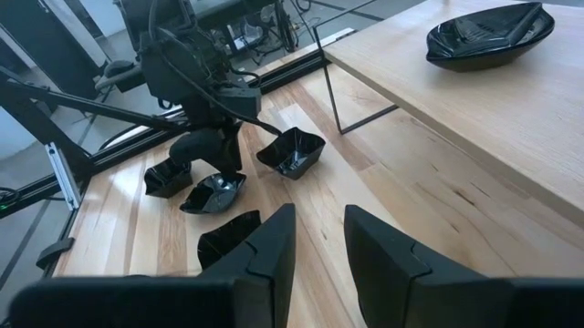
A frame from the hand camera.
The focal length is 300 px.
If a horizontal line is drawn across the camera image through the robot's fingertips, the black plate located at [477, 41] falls above it.
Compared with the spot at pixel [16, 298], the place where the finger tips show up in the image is higher.
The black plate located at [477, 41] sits 228 millimeters from the gripper's fingertips.
